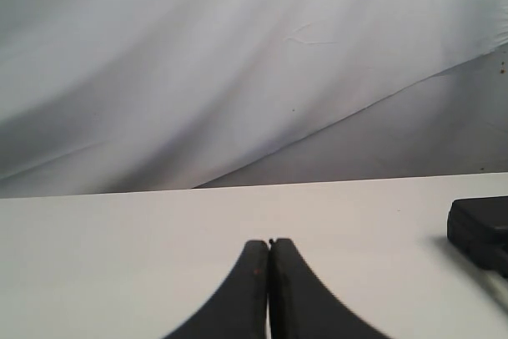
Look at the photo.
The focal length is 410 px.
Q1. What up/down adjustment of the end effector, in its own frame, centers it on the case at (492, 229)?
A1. 148mm down

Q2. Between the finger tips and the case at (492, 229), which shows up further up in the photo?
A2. the case at (492, 229)

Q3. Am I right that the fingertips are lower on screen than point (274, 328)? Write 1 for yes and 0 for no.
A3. 0

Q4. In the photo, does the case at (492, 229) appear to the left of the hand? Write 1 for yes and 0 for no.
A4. 0

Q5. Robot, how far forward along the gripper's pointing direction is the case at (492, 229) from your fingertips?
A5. 315mm

